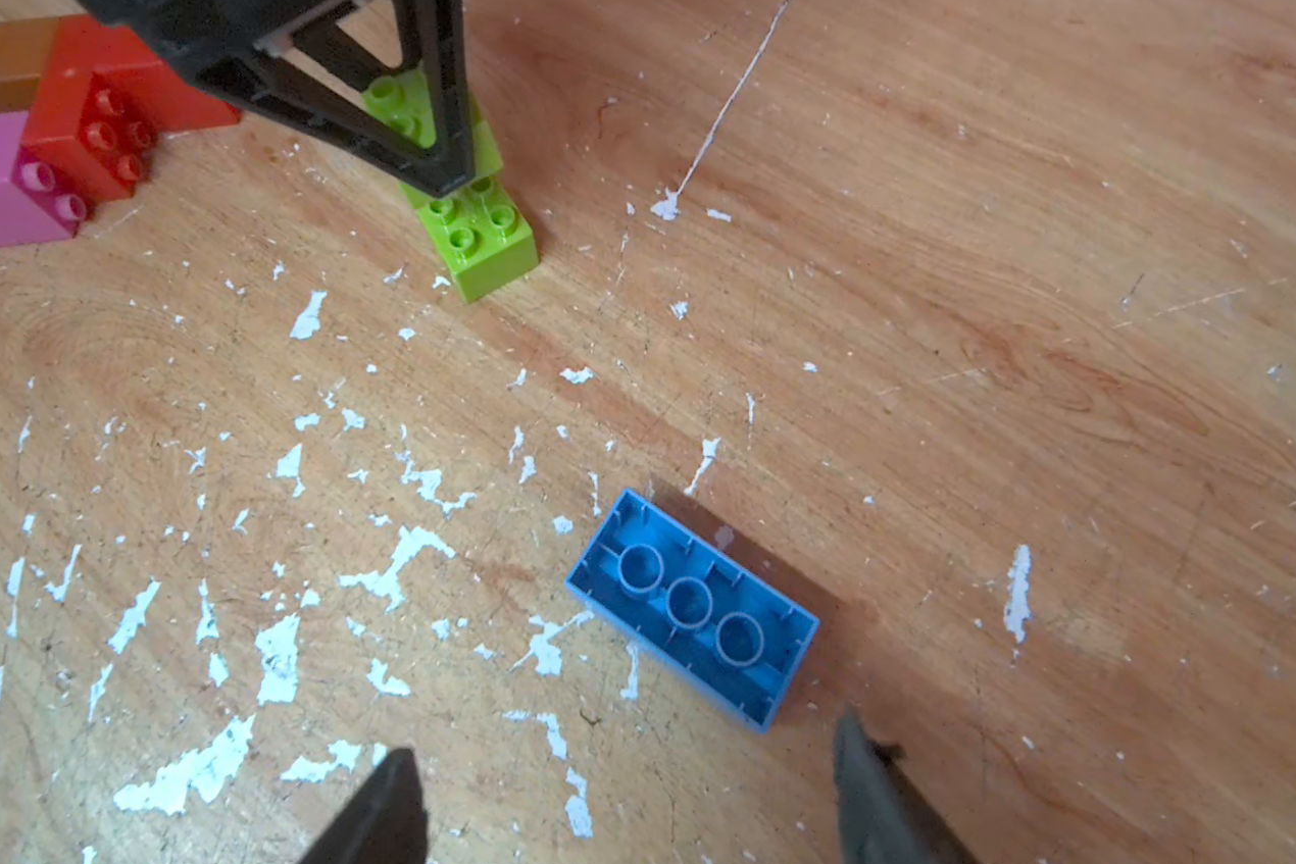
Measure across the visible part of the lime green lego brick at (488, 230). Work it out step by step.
Physical size ~ 3.4 cm
Endpoints: (441, 255), (521, 213)
Apparent size = sqrt((521 - 441)**2 + (255 - 213)**2) = 90 px
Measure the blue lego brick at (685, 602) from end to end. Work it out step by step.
Physical size ~ 7.4 cm
Endpoints: (593, 539), (793, 678)
Apparent size = sqrt((793 - 593)**2 + (678 - 539)**2) = 244 px
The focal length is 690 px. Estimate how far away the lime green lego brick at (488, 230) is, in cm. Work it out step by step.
Distance from the camera = focal length * physical size / apparent size = 690 * 3.4 / 90 = 26.1 cm
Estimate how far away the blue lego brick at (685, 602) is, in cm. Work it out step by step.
Distance from the camera = focal length * physical size / apparent size = 690 * 7.4 / 244 = 20.9 cm
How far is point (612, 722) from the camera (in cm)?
21.0
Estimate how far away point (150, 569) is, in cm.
22.5
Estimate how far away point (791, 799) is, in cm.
20.4
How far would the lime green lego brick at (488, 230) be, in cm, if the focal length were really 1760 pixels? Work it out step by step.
Distance from the camera = focal length * physical size / apparent size = 1760 * 3.4 / 90 = 66.5 cm
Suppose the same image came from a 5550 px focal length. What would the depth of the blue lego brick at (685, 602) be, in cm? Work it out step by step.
Distance from the camera = focal length * physical size / apparent size = 5550 * 7.4 / 244 = 168.3 cm
